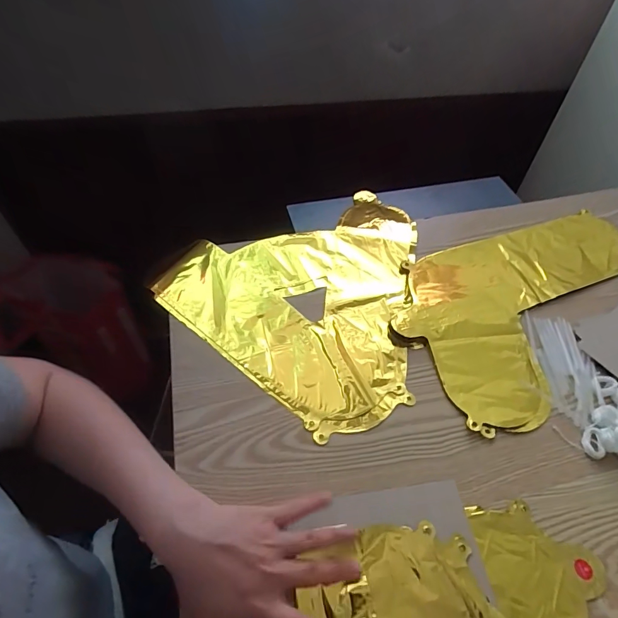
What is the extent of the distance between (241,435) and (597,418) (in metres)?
0.382

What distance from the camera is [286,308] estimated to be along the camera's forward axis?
0.526m

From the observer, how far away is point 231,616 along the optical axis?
307 millimetres

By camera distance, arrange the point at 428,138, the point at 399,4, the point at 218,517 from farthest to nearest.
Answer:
the point at 428,138
the point at 399,4
the point at 218,517

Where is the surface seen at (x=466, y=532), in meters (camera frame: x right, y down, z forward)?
(0.141, 0.201, 0.368)

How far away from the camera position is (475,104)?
95.1 centimetres

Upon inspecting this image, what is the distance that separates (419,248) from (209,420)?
381mm

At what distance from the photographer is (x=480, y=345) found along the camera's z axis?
0.500m

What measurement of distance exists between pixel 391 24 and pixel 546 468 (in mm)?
940

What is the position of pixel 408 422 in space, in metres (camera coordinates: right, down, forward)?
(0.106, 0.122, 0.438)

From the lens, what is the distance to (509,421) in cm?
43.9

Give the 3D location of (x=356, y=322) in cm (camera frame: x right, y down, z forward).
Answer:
(6.0, 1.7, 51.5)

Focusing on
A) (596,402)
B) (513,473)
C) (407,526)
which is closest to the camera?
(407,526)

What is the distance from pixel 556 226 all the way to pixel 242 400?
546mm

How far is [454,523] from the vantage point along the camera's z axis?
37.0cm

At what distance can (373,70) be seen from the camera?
1024 millimetres

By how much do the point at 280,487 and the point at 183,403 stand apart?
13.6 centimetres

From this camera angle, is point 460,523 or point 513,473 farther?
point 513,473

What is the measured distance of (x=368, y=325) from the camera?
512 mm

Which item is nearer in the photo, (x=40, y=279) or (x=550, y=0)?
(x=550, y=0)

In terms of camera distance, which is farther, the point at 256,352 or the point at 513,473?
the point at 256,352

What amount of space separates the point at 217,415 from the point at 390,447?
183 millimetres

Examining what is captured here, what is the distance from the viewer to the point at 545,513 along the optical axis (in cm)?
38.7
